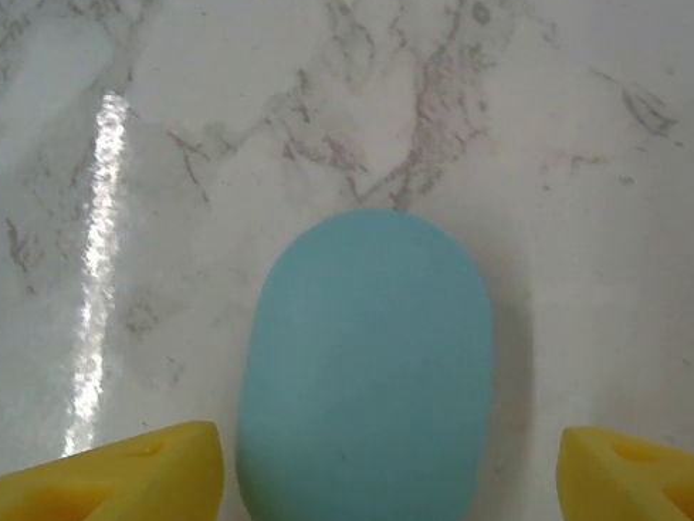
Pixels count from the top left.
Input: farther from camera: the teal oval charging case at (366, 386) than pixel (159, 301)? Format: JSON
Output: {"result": false}
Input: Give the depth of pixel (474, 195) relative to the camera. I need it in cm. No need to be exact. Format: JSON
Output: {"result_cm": 12}
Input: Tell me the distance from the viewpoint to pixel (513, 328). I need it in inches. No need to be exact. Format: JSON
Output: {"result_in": 5}
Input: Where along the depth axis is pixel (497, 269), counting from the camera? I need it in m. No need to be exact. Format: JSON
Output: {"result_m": 0.12}
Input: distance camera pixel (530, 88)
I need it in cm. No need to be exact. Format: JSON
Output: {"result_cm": 12}
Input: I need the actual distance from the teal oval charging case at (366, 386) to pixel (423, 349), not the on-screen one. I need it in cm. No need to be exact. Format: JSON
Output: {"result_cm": 1}
